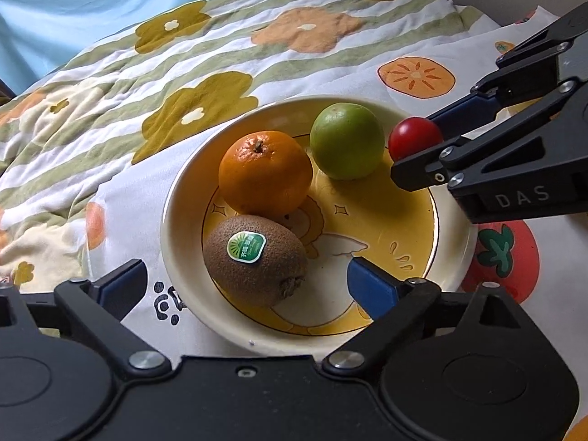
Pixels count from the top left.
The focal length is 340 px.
(1) Against the kiwi, is the green apple positioned right or left in this shot? Return JSON.
Solution: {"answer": "right"}
(2) To get to the orange seen at (265, 172), what vertical direction in the photo does the kiwi need to move in? Return JSON.
Solution: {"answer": "up"}
(3) In terms of the image's left and right, which way does the green apple go to reach the plate seen at (180, 216)? Return JSON.
Solution: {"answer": "left"}
